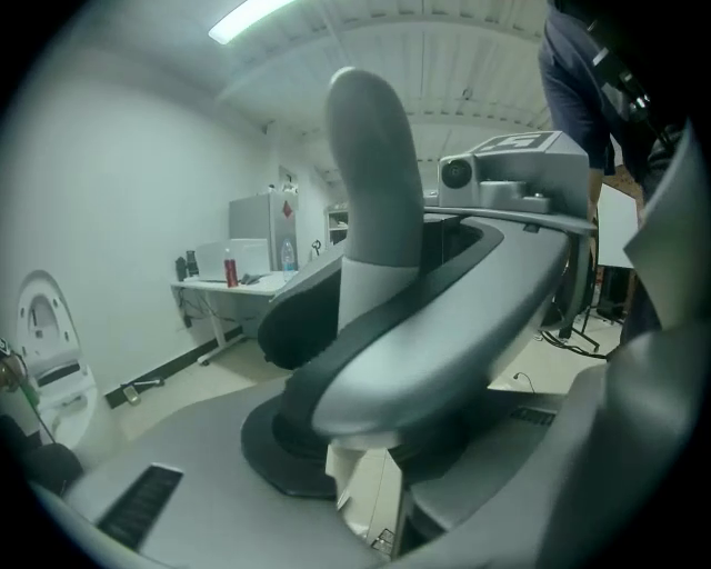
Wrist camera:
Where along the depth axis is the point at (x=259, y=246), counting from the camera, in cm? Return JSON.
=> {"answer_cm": 102.7}
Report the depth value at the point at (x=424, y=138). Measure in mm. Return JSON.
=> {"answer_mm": 2363}
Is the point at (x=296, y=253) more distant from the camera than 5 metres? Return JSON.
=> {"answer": false}
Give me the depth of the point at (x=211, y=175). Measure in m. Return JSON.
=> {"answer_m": 1.237}
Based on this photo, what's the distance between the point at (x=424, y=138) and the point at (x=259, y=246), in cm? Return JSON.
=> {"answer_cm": 334.0}
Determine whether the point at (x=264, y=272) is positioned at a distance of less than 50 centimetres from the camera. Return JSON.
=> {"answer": false}
